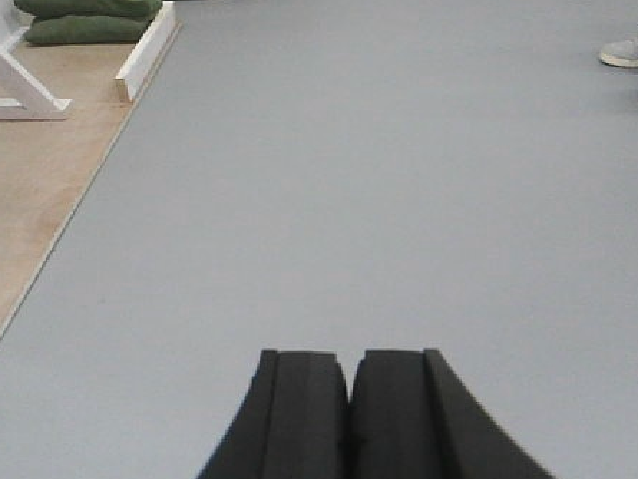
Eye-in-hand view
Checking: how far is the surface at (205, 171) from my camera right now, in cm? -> Roughly 185.8 centimetres.
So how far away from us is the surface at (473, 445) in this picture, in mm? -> It's 111 millimetres away.
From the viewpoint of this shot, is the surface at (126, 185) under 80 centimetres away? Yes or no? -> No.
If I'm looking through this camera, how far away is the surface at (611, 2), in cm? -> 270.6 centimetres from the camera.
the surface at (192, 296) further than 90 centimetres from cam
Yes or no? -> Yes.
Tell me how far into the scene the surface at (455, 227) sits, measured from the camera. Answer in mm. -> The surface at (455, 227) sits about 1618 millimetres away.
